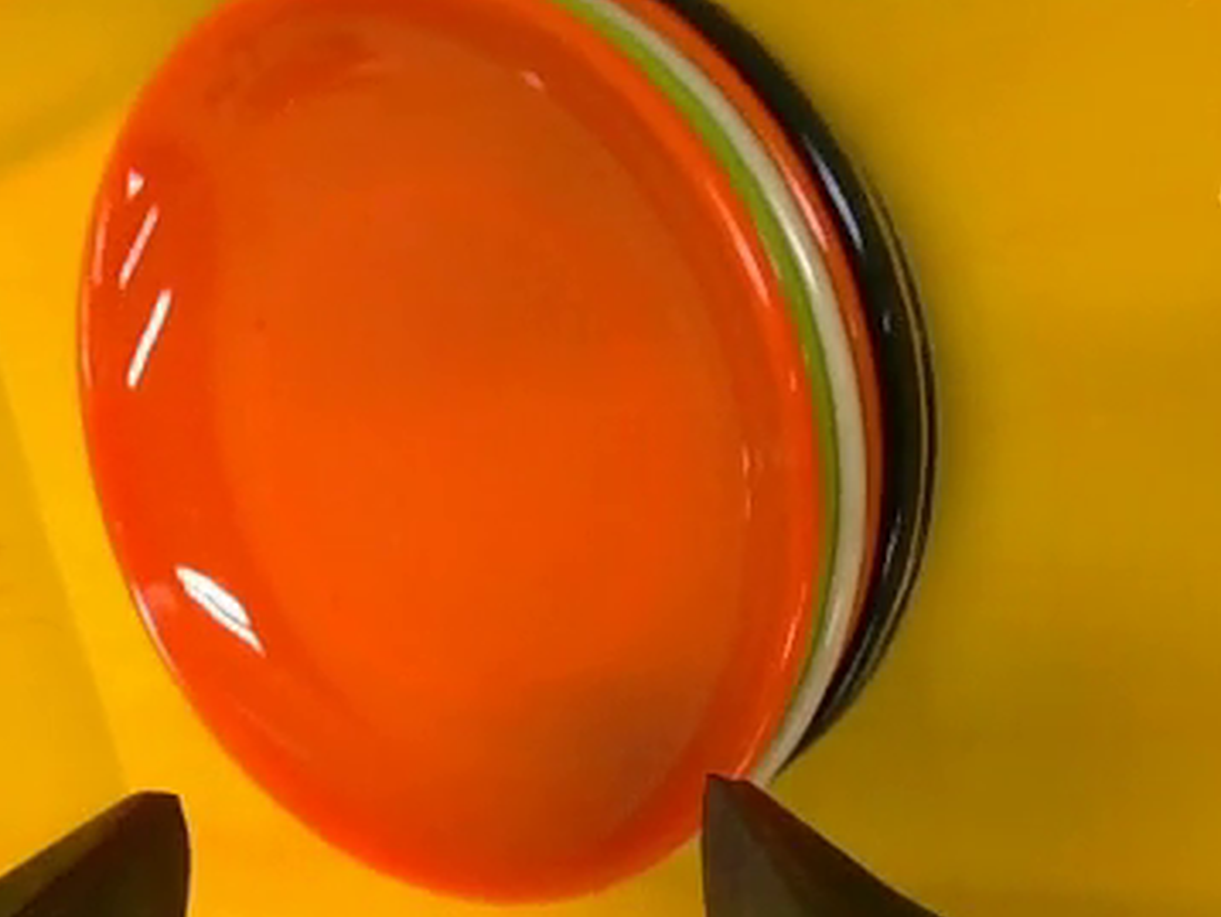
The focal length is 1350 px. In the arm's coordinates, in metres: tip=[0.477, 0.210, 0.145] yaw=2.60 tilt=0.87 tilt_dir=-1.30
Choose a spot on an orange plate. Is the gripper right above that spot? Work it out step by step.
Orange plate: at (451, 465)
Where the gripper would land: (738, 665)
Error right in the picture ≈ -0.063 m
Error up in the picture ≈ 0.020 m
Picture right, in the arm's axes = (cos(yaw), sin(yaw)) = (cos(2.60), sin(2.60)) = (-0.857, 0.516)
Picture up, in the arm's axes = (-sin(yaw), cos(yaw)) = (-0.516, -0.857)
Move = error right × picture right + error up × picture up = -0.063 × (-0.857, 0.516) + 0.020 × (-0.516, -0.857) = (0.044, -0.050) m
New position = tip + move = (0.477, 0.210) + (0.044, -0.050) = (0.521, 0.160) m
Length of the move = √(0.044² + (-0.050)²) = 0.067 m
Lined up (within 0.02 m)? 0.067 ≥ 0.02, so no
